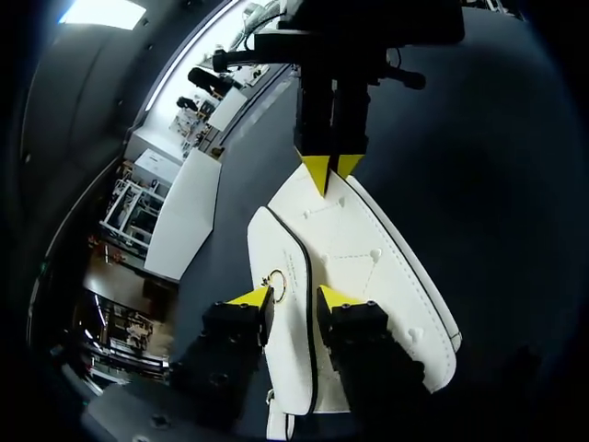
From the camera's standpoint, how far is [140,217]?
3.10 metres

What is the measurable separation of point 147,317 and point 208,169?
3526 mm

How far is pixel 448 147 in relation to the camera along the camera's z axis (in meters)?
0.14

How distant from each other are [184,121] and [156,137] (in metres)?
1.00

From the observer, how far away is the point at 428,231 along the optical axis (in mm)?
133

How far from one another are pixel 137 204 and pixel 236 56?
14.708ft

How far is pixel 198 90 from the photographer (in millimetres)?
4028

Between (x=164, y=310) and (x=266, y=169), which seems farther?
(x=164, y=310)

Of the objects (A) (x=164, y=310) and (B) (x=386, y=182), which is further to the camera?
(A) (x=164, y=310)

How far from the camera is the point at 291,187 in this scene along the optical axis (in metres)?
0.20

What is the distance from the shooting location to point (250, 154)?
0.53 meters

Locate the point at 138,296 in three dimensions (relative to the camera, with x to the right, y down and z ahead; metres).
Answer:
(-2.807, 1.396, 2.465)

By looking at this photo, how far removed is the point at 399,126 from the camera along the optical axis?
7.51 inches

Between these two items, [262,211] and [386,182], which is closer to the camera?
[386,182]

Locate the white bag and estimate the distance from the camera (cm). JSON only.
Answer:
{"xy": [374, 266], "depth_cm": 10.0}

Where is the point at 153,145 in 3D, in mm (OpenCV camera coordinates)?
(-4007, -2094, 4184)

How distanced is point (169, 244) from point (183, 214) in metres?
0.12

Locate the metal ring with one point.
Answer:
(276, 282)

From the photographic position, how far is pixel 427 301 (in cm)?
7.0
